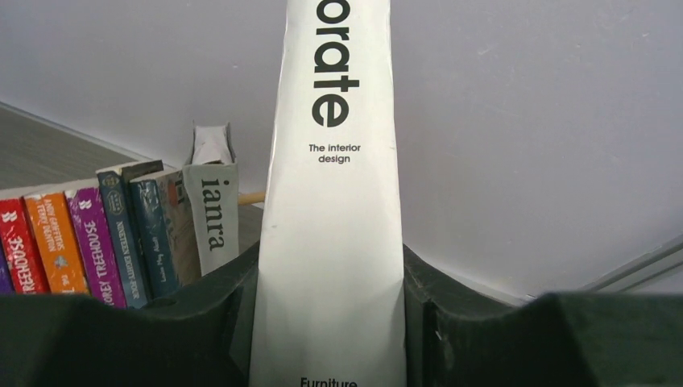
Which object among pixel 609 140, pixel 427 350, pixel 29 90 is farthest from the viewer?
pixel 29 90

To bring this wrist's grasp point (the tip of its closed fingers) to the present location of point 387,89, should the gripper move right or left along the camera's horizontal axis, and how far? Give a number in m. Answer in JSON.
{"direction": "right", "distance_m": 0.019}

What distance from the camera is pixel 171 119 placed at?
562mm

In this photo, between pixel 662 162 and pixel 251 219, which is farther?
pixel 251 219

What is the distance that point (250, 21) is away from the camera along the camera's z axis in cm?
43.1

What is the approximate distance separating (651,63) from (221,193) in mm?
466

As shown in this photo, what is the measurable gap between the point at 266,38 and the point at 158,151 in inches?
12.26

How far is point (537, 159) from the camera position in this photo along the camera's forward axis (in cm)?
48.0

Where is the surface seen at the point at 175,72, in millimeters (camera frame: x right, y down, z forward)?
(-235, -182, 501)

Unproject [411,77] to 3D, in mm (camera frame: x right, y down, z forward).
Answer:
(94, -152, 439)

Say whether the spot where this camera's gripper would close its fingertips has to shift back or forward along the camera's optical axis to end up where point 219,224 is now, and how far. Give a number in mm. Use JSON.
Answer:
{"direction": "forward", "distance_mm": 146}

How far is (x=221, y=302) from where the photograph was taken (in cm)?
7.5

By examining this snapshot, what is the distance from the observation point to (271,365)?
0.300 ft

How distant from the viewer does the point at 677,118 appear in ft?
1.34

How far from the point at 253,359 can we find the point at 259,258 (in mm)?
27

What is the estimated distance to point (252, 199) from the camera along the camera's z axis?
478 millimetres

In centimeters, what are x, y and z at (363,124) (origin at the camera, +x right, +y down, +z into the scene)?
(0.8, -2.3, 10.9)

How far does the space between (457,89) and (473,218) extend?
234mm

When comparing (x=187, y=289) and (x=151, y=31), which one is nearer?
(x=187, y=289)

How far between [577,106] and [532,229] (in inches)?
8.82

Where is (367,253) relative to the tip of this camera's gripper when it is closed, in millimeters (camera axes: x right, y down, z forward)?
(12, -2, -51)

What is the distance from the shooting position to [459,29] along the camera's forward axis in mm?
390

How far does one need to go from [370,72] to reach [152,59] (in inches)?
19.37

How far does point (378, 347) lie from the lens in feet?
0.30

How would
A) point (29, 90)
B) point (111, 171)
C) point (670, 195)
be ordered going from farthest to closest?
point (29, 90)
point (670, 195)
point (111, 171)

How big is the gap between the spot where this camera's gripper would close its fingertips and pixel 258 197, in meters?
0.35
